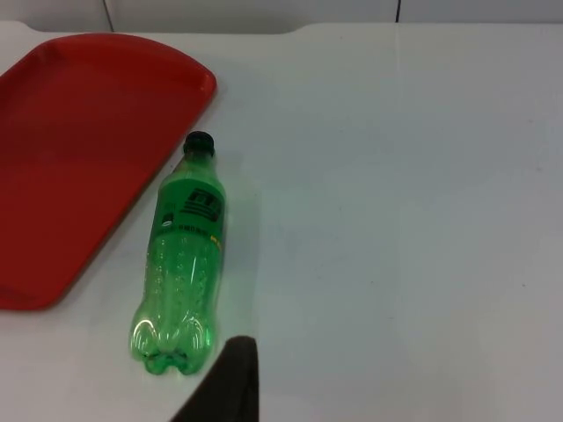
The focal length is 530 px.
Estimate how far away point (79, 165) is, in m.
0.57
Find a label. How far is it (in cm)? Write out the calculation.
Location: (190, 206)
Edges: (157, 208), (223, 216)
Size in the image = √((223 − 157)² + (216 − 208)²) = 66 px
True size ≈ 5.7 cm
Distance from the camera = focal length × true size / size in the image = 530 × 5.7 / 66 = 45.8 cm
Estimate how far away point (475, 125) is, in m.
0.59
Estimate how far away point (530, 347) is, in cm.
41.8
